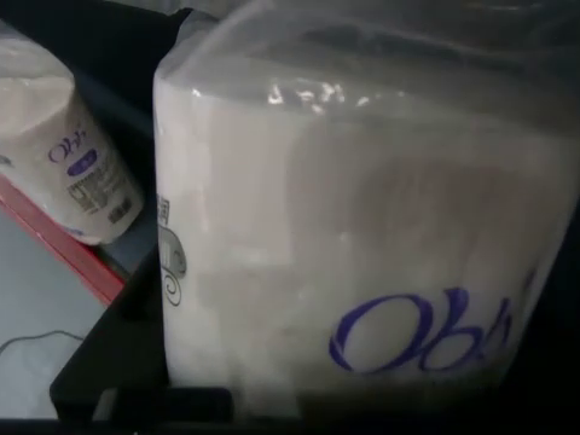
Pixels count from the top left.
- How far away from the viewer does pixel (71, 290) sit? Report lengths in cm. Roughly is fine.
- 123 centimetres
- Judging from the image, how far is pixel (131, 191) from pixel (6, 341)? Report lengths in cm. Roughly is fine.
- 117 centimetres
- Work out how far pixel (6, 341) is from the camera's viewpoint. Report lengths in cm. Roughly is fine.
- 119 centimetres
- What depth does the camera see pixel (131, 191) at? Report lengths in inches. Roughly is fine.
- 14 inches
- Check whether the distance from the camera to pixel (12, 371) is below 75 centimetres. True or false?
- False
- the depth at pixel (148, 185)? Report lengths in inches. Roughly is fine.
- 15 inches
